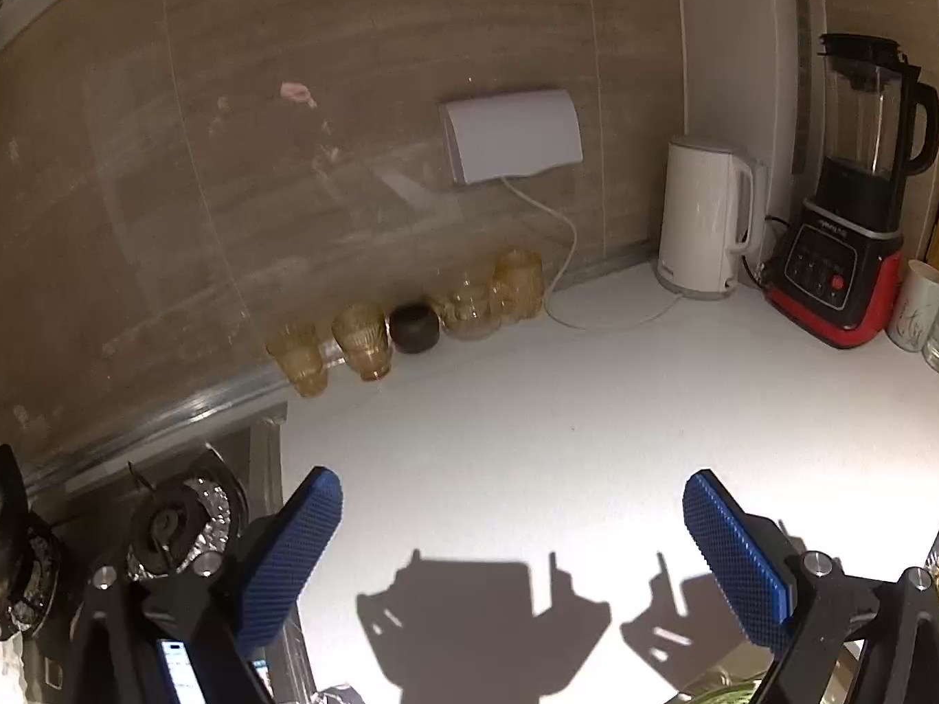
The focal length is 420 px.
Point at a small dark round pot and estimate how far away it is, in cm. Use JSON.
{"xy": [413, 326], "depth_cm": 57.7}
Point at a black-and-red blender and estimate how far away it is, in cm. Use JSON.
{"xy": [848, 189], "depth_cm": 43.2}
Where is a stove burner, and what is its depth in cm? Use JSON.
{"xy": [176, 525], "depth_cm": 33.8}
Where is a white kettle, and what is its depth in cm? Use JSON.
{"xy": [705, 216], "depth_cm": 57.0}
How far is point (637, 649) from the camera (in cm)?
26.7
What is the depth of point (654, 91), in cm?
59.8
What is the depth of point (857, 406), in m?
0.419
